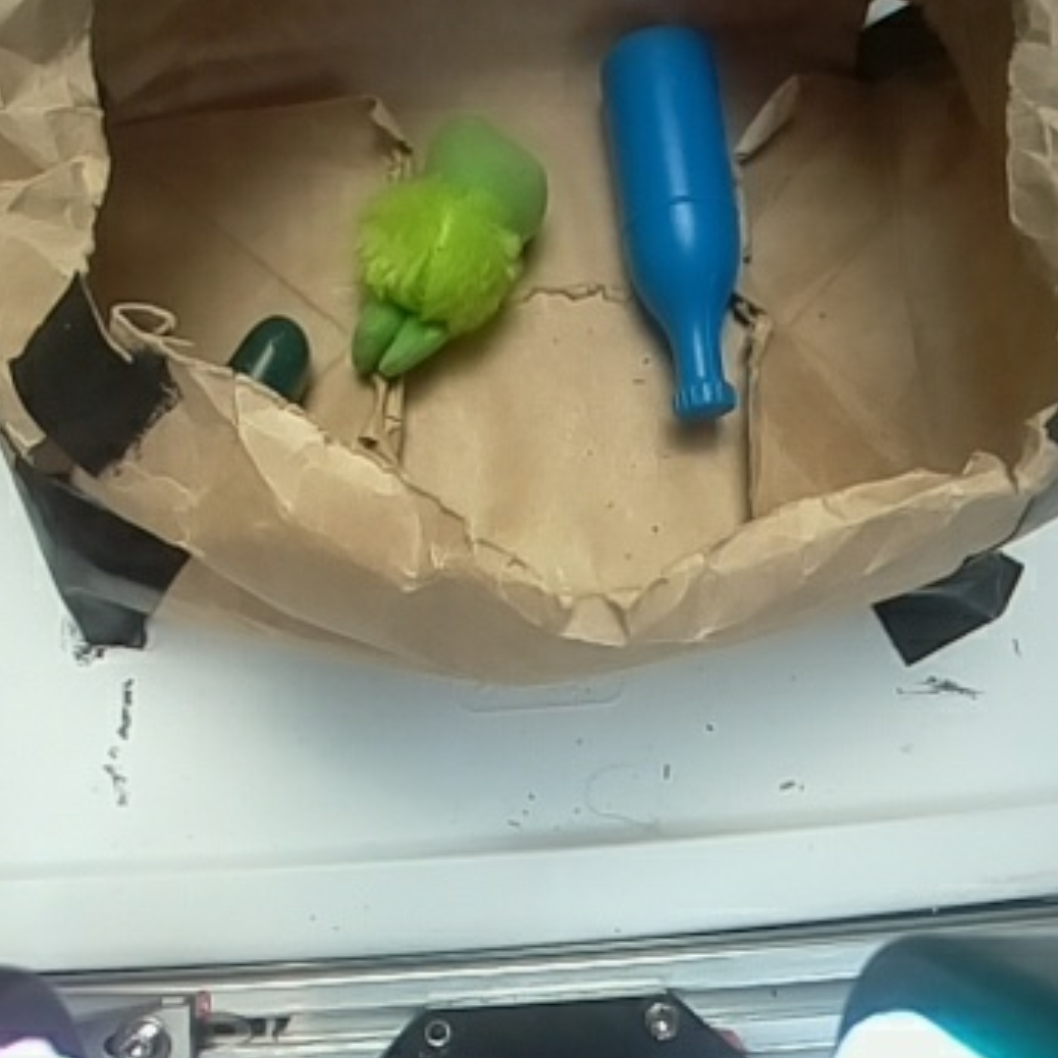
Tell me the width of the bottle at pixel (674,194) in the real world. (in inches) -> ~1.3in
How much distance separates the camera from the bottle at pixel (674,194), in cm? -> ~27.5cm
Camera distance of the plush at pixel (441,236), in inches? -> ~10.6in
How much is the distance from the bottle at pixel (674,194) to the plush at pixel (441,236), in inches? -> ~2.6in
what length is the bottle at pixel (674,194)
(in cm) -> ~11.3cm
